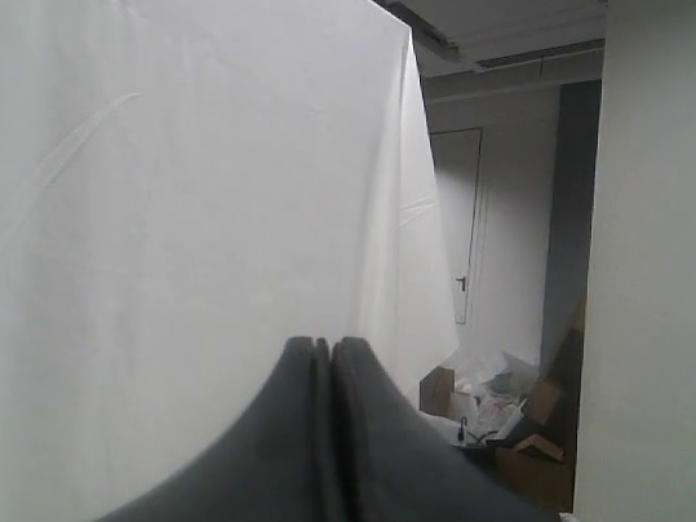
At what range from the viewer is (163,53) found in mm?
802

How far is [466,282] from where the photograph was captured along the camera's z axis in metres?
5.111

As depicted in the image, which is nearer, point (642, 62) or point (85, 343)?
point (85, 343)

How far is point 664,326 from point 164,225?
260.6cm

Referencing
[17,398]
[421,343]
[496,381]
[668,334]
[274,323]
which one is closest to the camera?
[17,398]

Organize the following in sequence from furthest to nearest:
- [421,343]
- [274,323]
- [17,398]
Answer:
[421,343] > [274,323] > [17,398]

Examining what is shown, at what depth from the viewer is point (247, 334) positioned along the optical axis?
3.135 feet

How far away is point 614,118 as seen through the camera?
10.184ft

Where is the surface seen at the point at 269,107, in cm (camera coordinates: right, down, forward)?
(-11.8, -22.9, 94.3)

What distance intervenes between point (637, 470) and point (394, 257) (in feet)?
7.435

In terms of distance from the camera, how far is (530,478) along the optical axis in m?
3.361

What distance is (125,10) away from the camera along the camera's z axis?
2.491 feet

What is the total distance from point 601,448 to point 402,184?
2332mm

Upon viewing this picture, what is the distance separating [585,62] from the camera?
4.318 meters

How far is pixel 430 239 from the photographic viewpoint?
4.099 feet

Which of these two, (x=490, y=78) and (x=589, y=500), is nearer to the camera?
(x=589, y=500)

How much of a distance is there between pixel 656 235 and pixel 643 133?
484mm

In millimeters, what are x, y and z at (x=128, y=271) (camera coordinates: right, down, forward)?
(-276, 14, 797)

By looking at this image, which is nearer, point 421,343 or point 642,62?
point 421,343

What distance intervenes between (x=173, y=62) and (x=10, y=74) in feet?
0.670

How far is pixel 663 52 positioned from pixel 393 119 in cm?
231.6

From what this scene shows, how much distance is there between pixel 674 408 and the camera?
2.782 meters

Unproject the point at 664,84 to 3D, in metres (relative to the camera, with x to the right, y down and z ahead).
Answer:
(1.438, -0.803, 2.923)
